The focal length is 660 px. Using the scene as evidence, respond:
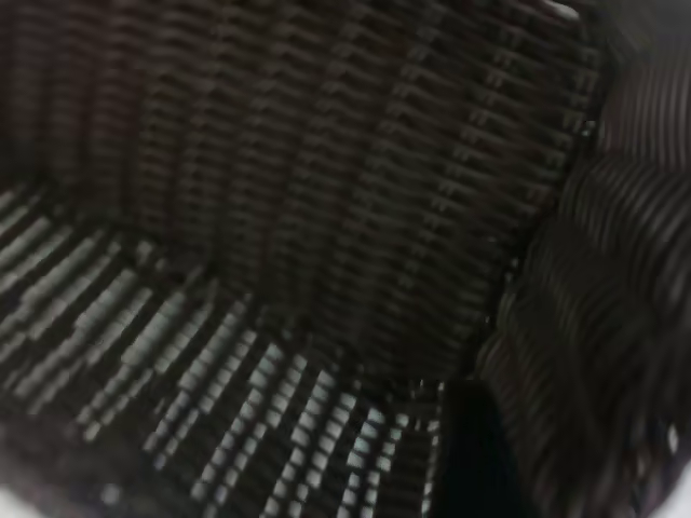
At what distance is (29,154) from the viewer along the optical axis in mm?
264

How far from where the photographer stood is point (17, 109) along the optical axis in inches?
10.28
